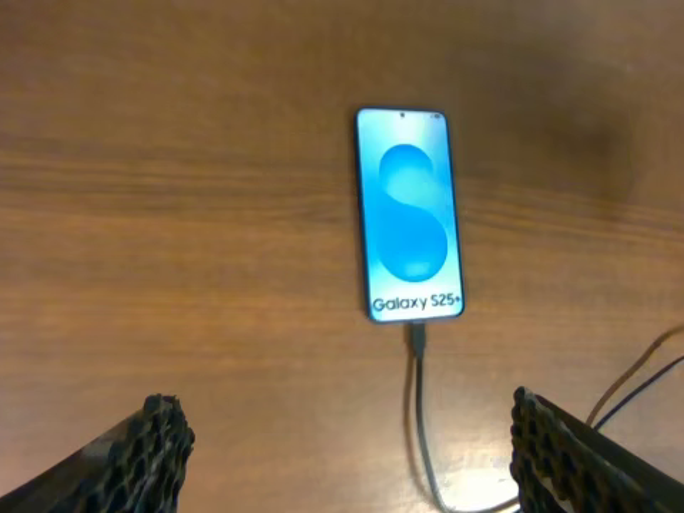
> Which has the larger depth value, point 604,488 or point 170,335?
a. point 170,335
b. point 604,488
a
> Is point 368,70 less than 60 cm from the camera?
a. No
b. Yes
b
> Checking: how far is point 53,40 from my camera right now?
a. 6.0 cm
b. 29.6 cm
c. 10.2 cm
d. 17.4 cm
b
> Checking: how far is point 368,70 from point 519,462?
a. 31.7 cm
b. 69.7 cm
a
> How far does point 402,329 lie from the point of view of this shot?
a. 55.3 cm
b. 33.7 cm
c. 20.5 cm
b
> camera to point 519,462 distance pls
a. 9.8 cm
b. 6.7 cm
a
